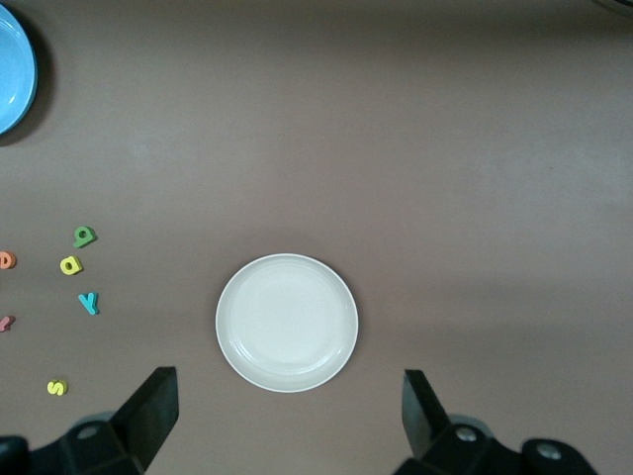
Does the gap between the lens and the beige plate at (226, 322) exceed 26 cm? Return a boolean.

true

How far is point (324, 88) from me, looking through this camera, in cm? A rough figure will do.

52

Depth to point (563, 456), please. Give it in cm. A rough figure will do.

9

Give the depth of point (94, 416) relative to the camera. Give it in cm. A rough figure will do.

58

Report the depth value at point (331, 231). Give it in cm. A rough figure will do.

54

